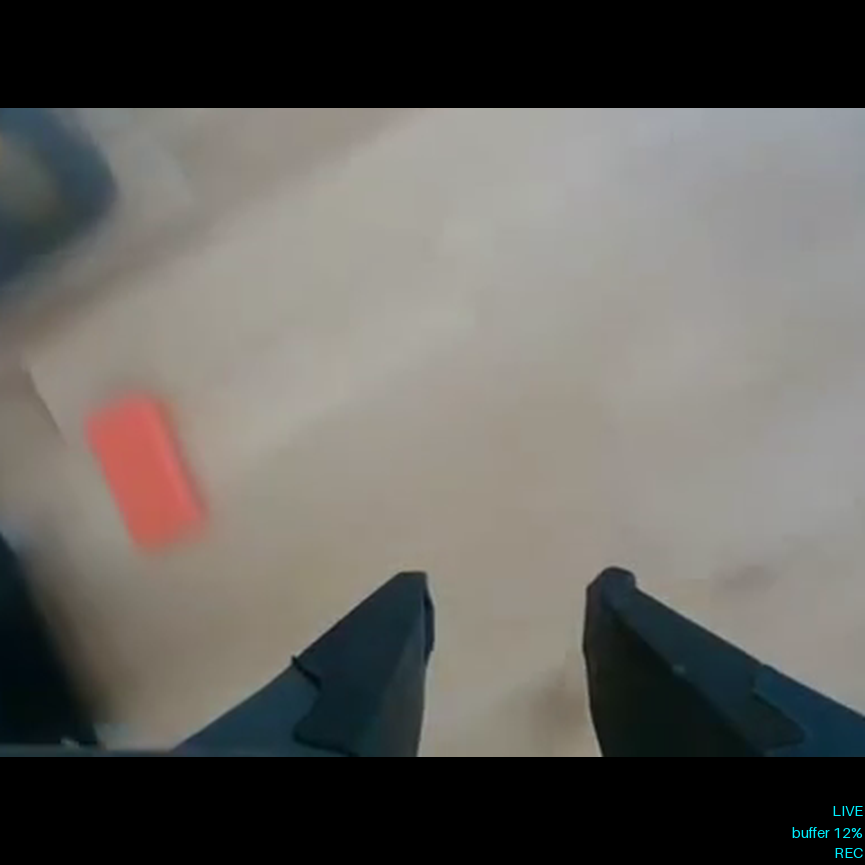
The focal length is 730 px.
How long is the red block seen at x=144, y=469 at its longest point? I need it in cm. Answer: 6.7
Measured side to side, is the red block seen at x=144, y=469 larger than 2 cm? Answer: Yes.
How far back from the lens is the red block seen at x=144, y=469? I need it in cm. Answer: 30.4
